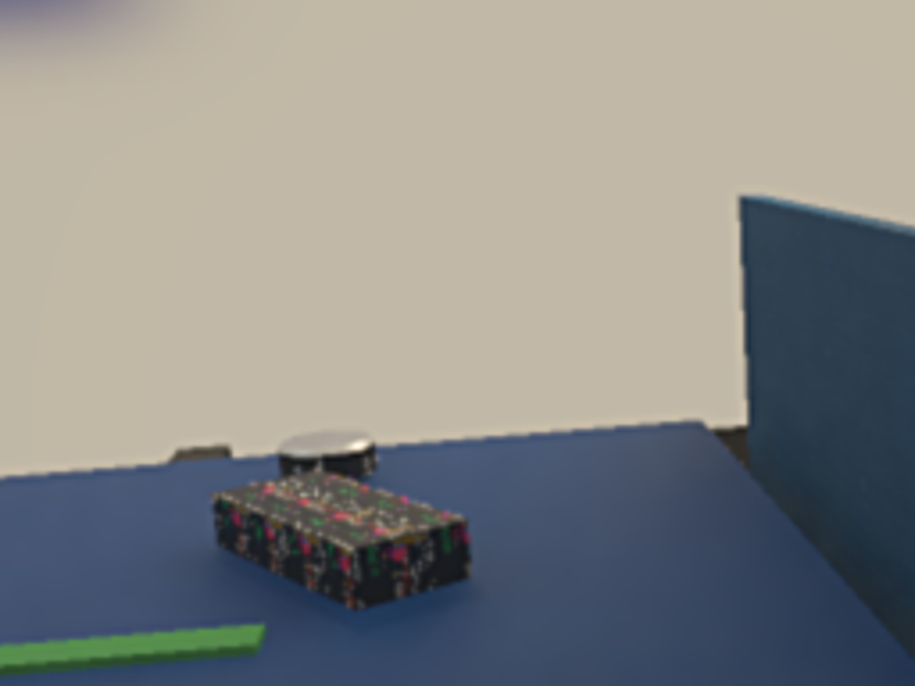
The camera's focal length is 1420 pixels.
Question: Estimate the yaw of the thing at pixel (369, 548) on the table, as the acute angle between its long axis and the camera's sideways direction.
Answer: 57°

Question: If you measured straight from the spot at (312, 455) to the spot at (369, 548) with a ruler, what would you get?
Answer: 33.0 cm

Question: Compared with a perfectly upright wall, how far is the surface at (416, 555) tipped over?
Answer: 1°

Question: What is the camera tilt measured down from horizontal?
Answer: 8°

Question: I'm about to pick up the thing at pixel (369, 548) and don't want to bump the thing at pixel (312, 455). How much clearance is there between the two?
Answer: 10.2 cm

